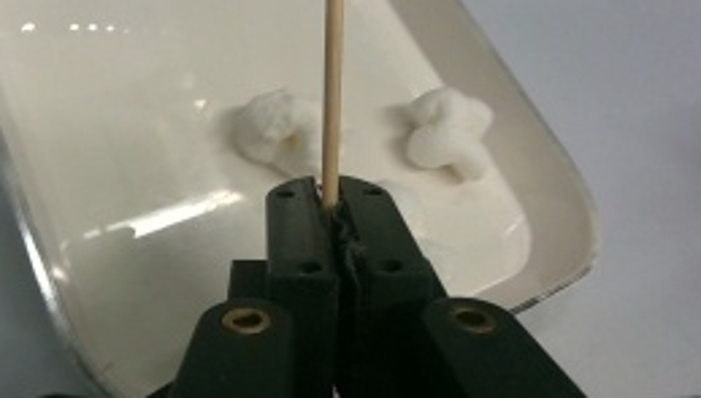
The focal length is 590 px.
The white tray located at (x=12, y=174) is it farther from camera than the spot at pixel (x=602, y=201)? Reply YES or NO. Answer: NO
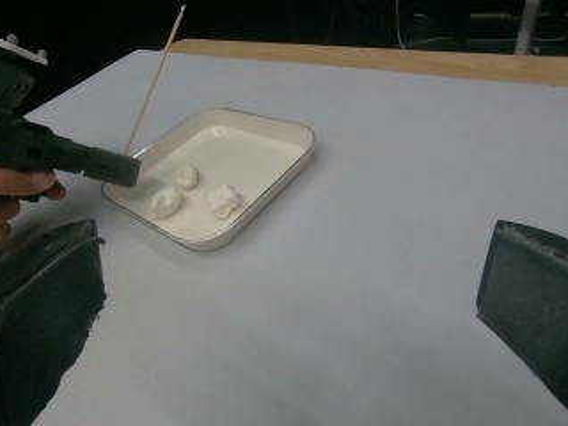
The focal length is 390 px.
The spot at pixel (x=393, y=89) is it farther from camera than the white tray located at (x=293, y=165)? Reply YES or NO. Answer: YES
